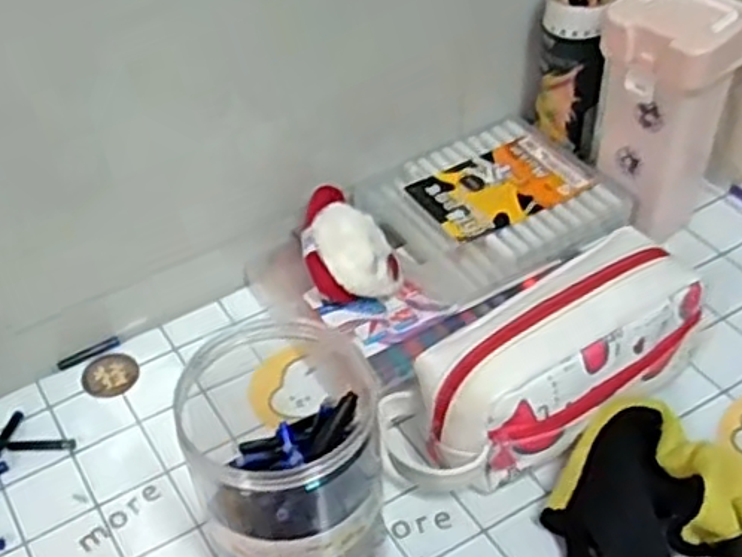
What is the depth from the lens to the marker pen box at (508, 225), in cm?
68.7
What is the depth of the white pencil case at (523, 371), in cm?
56.3
